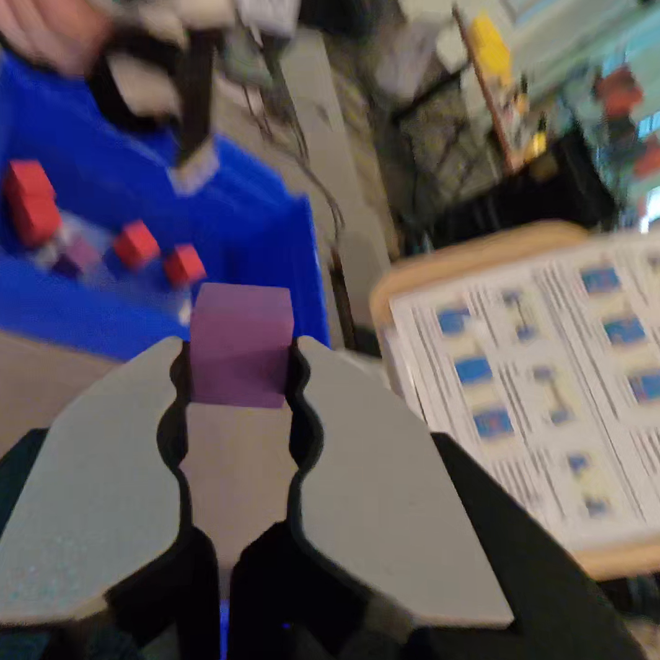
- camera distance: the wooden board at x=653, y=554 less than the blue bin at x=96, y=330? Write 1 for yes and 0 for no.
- 0
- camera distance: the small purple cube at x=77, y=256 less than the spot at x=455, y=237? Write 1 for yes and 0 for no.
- 1
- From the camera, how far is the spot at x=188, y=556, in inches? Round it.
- 3 in
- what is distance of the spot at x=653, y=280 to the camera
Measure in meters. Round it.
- 0.57 m
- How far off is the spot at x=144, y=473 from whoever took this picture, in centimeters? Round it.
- 8 cm
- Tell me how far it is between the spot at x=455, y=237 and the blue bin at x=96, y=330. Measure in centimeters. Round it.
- 226 cm
